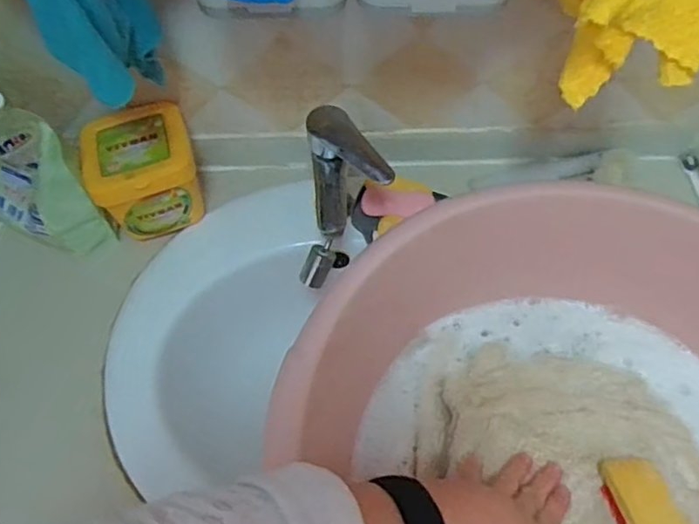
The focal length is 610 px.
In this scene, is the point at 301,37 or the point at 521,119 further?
the point at 521,119

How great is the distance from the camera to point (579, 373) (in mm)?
580

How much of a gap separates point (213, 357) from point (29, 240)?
24.8 cm

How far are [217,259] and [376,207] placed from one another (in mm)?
197

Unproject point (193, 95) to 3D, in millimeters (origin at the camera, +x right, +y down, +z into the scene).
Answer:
(-183, -194, 692)

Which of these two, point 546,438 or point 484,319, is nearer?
point 546,438

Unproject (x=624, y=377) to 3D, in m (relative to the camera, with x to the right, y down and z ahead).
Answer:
(0.257, 0.108, 0.580)

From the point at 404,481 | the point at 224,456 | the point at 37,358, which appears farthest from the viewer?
the point at 37,358

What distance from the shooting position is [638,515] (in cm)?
45.8

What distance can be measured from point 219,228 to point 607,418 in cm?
45.2

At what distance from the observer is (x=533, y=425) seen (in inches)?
21.15

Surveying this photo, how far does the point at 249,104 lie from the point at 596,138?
0.427 m

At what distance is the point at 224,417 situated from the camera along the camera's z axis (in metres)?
0.667

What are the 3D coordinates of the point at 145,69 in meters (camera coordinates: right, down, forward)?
(-0.199, -0.188, 0.576)

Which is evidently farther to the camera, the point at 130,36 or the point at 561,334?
the point at 561,334

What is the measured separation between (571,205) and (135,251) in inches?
20.04

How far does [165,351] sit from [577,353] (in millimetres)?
427

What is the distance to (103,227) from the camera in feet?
2.342

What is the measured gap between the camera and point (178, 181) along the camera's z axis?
673 mm

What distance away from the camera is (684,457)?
545 mm

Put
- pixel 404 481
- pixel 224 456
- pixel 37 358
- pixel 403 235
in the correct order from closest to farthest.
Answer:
pixel 404 481 → pixel 403 235 → pixel 224 456 → pixel 37 358

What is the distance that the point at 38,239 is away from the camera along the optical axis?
26.42 inches

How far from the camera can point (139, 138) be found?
0.657 meters
